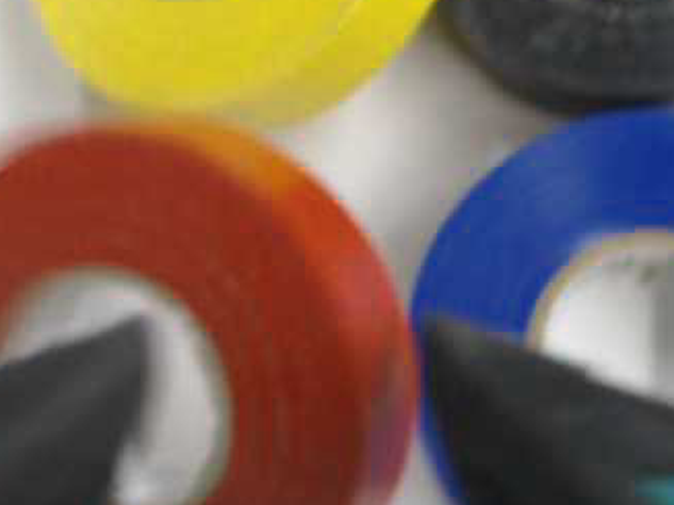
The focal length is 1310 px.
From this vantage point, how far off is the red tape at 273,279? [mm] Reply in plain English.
In this image, the depth of the red tape at 273,279 is roughly 131 millimeters.
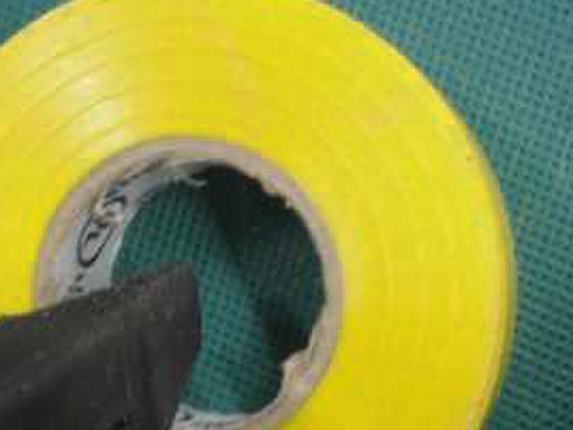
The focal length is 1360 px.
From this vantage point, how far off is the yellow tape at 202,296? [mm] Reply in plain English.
In this image, the depth of the yellow tape at 202,296 is roughly 179 millimeters.
